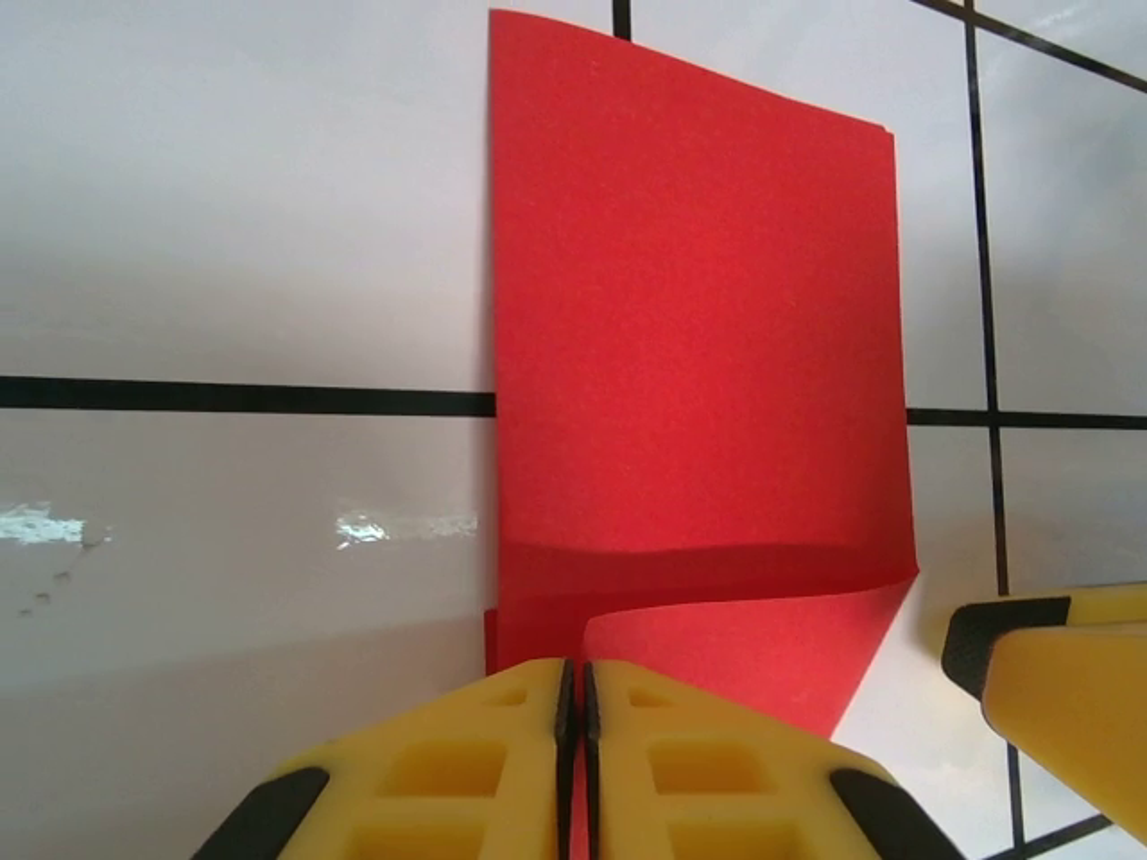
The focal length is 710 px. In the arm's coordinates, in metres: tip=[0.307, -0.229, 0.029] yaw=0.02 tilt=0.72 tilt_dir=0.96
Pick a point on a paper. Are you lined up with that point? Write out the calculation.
Paper: pixel (690, 323)
Spot straight below the gripper: (520, 662)
Error right in the image ≈ 0.033 m
Error up in the image ≈ 0.058 m
Image right, in the arm's axes = (cos(yaw), sin(yaw)) = (cos(0.02), sin(0.02)) = (1.000, 0.020)
Image up, in the arm's axes = (-sin(yaw), cos(yaw)) = (-0.020, 1.000)
Move = error right × image right + error up × image up = 0.033 × (1.000, 0.020) + 0.058 × (-0.020, 1.000) = (0.032, 0.059) m
Goal = tip + move = (0.307, -0.229) + (0.032, 0.059) = (0.339, -0.170) m
Length of the move = √(0.032² + 0.059²) = 0.067 m
Lined up (within 0.02 m)? 0.067 ≥ 0.02, so no
